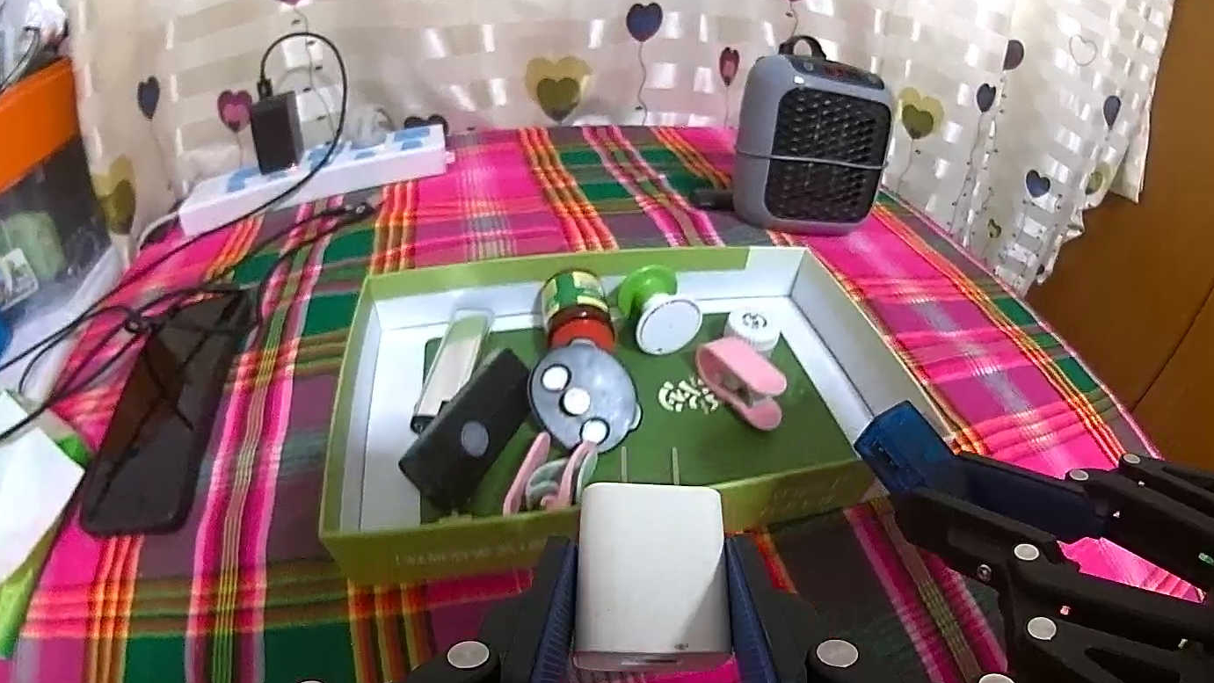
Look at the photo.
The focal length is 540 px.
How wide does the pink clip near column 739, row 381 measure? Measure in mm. Approx. 27 millimetres
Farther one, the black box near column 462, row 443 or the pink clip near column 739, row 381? The pink clip
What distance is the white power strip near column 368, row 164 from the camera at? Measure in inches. Approx. 14.6 inches
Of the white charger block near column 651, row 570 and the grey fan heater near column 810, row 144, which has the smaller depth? The white charger block
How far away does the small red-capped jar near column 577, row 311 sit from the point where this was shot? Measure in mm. Approx. 232 millimetres
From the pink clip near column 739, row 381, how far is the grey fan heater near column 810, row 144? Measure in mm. Approx. 196 millimetres
